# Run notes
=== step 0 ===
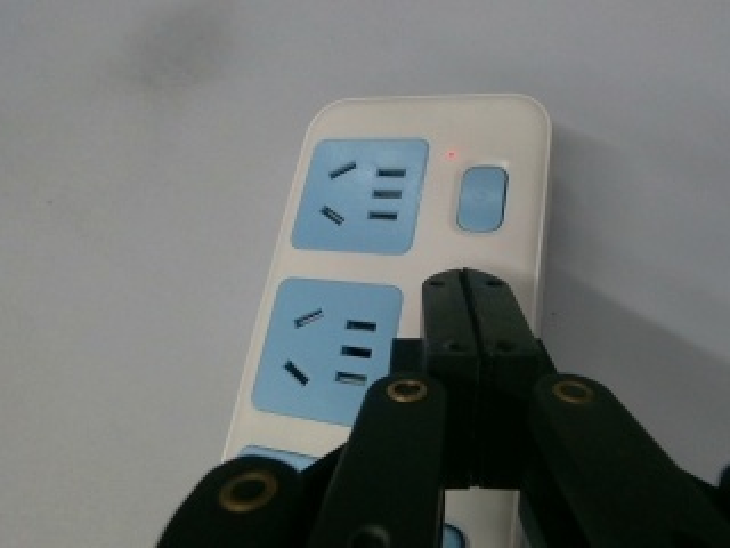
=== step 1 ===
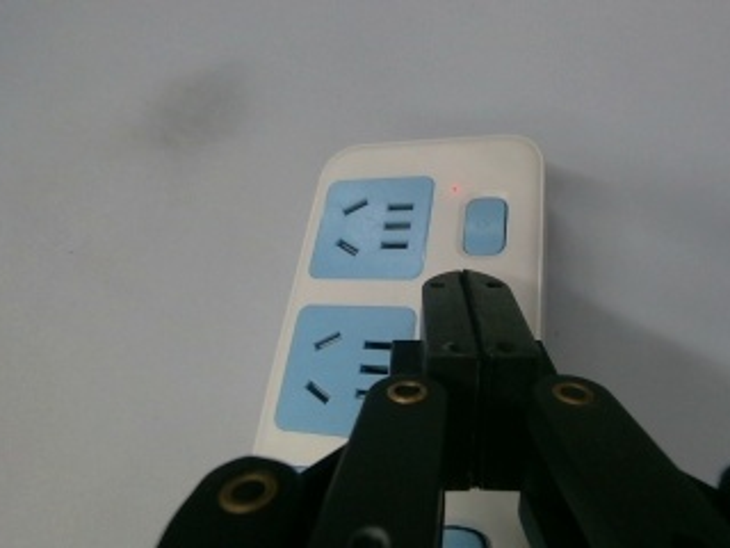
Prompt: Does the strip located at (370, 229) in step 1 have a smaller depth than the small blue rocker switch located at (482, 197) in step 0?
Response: Nope.

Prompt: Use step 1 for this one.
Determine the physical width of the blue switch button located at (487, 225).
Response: 11 mm.

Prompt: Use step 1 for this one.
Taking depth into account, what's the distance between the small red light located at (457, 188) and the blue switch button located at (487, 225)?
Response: 15 mm.

